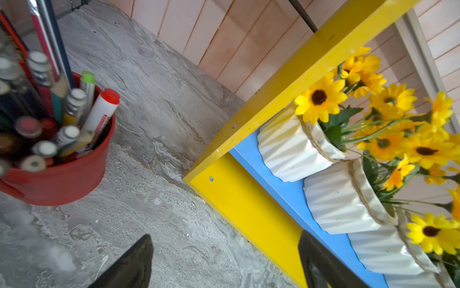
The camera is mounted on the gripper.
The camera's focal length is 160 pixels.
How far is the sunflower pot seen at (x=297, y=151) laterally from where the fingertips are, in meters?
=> Right 0.084 m
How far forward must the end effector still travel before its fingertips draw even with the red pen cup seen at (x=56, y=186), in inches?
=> ~2.1 in
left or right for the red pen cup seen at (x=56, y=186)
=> Left
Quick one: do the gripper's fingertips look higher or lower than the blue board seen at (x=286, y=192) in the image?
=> Lower
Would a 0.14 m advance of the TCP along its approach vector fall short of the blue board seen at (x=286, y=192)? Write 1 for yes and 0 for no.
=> 0
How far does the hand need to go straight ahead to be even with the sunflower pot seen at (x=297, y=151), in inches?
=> ~4.1 in
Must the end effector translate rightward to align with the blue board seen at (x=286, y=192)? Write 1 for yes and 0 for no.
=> 1
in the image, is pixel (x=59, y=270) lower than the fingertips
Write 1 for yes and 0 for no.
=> 1
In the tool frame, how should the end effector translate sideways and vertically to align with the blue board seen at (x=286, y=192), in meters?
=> Right 0.084 m, down 0.065 m
